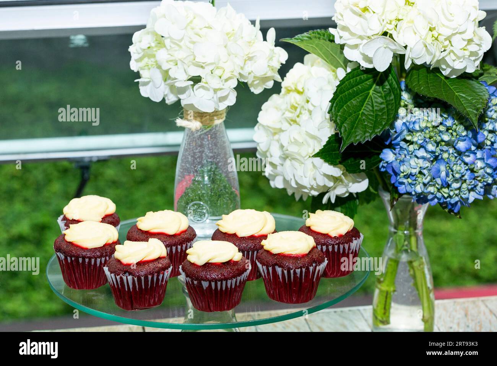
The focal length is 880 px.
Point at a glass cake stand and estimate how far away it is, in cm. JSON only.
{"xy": [195, 318], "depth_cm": 83.8}
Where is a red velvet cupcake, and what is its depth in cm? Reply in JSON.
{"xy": [246, 233], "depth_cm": 92.6}
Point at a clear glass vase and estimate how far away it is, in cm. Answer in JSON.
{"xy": [404, 272], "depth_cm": 96.1}
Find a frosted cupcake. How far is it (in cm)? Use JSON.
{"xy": [215, 275], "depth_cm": 85.4}
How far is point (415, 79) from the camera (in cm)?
84.7
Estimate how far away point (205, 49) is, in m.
0.870
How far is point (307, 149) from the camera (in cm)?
89.8
